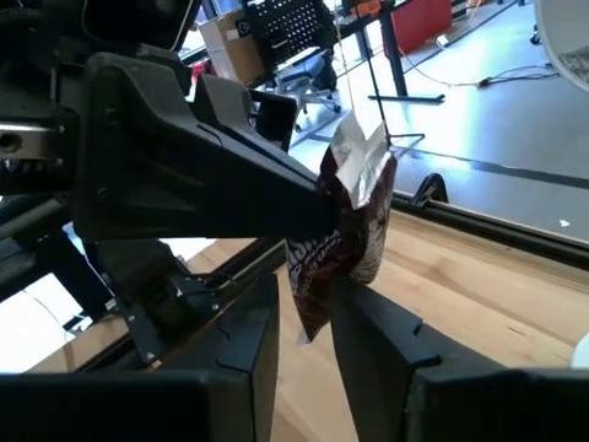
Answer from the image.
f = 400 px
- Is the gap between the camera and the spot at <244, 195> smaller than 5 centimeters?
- No.
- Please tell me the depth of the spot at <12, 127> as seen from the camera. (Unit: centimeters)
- 10.8 centimeters.
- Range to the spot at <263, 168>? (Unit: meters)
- 0.112 meters.
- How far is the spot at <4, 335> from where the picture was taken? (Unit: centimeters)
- 232.1 centimeters.
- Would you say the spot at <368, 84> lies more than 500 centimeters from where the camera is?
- No.
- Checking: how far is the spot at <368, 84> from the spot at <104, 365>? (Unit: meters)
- 3.490 meters.
